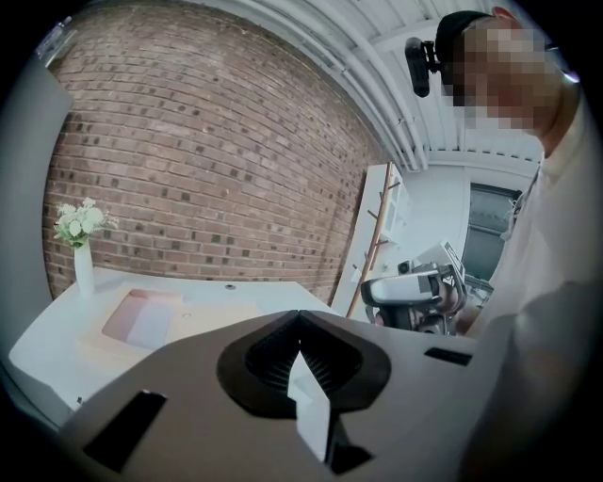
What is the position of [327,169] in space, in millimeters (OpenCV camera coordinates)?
(226, -562, 1035)

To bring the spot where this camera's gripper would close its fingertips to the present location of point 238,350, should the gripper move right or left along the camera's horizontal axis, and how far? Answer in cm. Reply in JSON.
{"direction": "left", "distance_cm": 3.7}

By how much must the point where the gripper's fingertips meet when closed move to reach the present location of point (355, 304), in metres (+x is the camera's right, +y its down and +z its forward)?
(0.388, 0.386, 0.792)

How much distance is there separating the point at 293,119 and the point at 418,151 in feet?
5.945

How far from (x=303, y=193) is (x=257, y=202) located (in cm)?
33.9

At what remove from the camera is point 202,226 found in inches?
24.71

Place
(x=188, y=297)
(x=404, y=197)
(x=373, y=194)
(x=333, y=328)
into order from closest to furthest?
(x=333, y=328), (x=188, y=297), (x=373, y=194), (x=404, y=197)

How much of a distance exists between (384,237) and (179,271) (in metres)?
1.569

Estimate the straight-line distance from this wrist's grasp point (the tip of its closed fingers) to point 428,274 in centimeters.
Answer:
13.5

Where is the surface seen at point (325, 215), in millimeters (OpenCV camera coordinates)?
(217, -212, 1122)

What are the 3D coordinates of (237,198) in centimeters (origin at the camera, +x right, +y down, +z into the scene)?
(-32.2, -23.0, 70.5)

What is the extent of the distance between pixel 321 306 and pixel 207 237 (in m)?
0.704

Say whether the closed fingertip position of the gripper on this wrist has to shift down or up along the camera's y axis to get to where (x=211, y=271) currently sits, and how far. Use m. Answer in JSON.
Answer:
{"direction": "down", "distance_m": 0.112}

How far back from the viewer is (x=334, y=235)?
1250 mm

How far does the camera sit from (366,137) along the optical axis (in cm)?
129.1

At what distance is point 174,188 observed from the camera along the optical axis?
0.511 meters

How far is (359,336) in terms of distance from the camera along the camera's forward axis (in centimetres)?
6.6

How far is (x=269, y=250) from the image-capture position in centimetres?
89.4

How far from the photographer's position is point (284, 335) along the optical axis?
0.277 feet

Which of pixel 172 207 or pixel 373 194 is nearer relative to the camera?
pixel 172 207

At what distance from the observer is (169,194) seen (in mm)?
501

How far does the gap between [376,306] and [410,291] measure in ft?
0.124

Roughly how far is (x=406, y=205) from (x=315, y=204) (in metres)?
1.363

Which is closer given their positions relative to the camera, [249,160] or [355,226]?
[249,160]

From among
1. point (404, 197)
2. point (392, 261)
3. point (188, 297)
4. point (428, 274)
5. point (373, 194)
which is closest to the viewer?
point (428, 274)

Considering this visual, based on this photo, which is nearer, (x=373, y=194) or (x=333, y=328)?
(x=333, y=328)

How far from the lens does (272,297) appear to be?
0.717 metres
